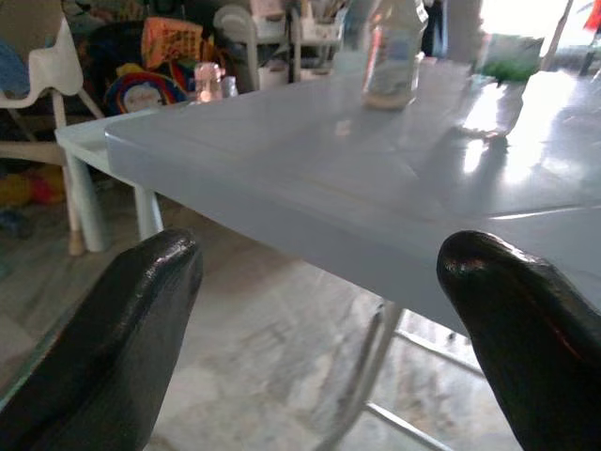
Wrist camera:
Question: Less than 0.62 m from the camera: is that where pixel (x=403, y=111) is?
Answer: yep

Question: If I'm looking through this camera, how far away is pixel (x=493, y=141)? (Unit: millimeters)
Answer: roughly 374 mm

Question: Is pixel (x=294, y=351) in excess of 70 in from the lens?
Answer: nope

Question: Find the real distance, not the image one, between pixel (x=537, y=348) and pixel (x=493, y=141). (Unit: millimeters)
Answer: roughly 356 mm

